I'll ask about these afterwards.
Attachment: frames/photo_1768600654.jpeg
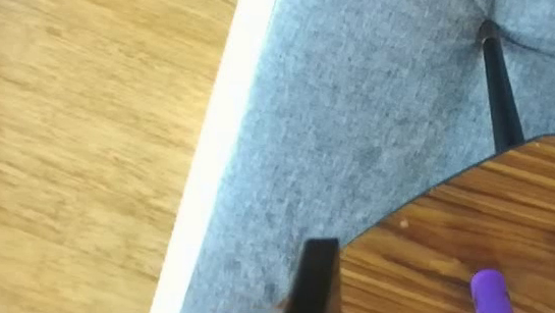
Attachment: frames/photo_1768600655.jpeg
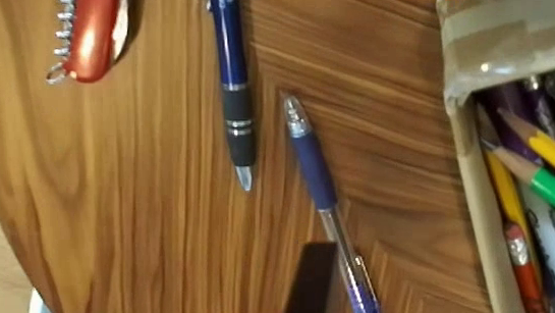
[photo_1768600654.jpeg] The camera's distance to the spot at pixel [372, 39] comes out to 0.837 metres.
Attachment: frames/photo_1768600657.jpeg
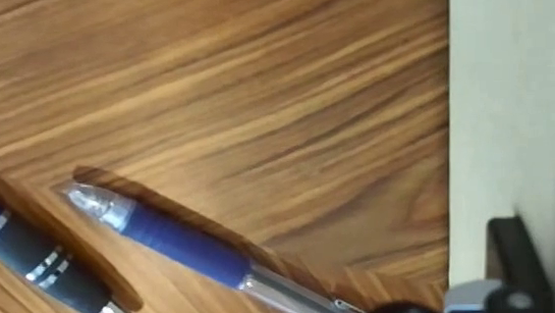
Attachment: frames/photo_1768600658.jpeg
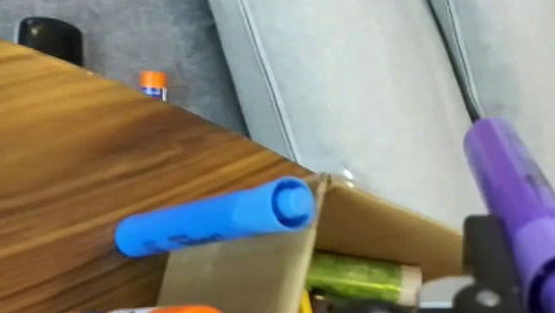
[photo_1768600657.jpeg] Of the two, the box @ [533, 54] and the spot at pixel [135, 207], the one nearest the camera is the box @ [533, 54].
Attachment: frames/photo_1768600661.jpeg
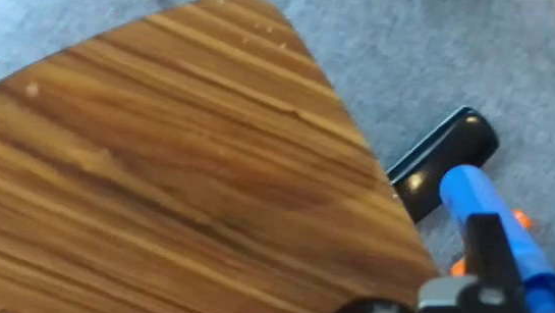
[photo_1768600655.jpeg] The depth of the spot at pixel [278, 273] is 0.385 metres.
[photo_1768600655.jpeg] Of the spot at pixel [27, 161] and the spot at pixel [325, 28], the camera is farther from the spot at pixel [27, 161].
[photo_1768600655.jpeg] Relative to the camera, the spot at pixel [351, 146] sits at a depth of 0.343 metres.
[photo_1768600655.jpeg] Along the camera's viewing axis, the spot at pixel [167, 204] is 0.376 metres out.
